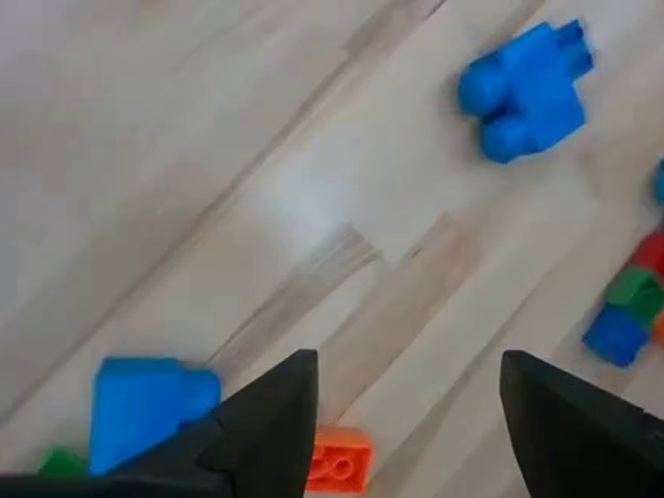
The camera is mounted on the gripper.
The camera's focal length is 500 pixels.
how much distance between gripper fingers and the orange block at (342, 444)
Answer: 191 millimetres
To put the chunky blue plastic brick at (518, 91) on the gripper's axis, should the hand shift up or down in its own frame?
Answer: up
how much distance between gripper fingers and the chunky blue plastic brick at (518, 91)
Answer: 224 millimetres
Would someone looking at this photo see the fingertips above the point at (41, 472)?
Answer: yes
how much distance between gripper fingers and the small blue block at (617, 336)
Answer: 289 millimetres
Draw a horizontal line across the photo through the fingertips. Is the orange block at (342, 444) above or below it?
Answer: below
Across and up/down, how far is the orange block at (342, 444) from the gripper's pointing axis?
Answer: left 24 millimetres, down 129 millimetres
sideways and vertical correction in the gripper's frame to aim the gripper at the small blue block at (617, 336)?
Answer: right 164 millimetres, down 99 millimetres
